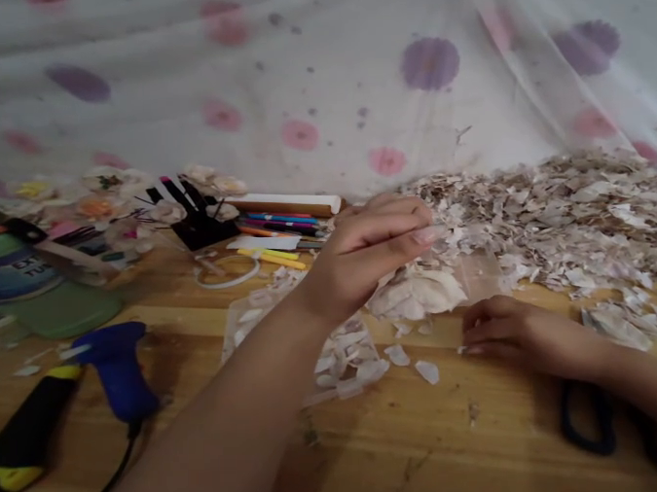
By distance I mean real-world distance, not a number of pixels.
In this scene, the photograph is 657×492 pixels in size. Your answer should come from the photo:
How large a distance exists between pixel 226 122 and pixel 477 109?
1.533 ft

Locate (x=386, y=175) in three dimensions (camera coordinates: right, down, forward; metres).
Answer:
(0.114, -0.188, 0.586)

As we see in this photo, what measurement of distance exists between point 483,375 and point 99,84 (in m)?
0.849

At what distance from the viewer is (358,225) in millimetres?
170

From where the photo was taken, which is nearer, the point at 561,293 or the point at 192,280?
the point at 561,293

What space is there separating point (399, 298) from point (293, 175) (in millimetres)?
586

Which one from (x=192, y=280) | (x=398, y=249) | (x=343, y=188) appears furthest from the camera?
(x=343, y=188)

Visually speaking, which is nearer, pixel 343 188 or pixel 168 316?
pixel 168 316

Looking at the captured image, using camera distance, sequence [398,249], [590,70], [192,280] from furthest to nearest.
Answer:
[192,280] > [590,70] > [398,249]

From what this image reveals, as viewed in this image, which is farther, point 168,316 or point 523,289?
point 168,316

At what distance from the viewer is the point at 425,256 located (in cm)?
45.7

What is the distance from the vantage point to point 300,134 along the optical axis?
0.579 m

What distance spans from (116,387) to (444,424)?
0.985ft

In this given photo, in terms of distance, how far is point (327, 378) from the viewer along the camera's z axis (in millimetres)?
336

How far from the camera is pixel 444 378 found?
299mm

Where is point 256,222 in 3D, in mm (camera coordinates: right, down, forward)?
(-134, -67, 670)

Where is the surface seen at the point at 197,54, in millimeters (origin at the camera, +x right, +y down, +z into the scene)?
(-205, -410, 516)

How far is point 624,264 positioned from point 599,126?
0.293 m

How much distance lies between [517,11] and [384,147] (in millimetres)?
320

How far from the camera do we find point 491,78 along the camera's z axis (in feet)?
1.263

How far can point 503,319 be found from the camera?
0.264 metres

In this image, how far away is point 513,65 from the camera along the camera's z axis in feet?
1.177

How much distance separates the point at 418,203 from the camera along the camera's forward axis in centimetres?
18.4
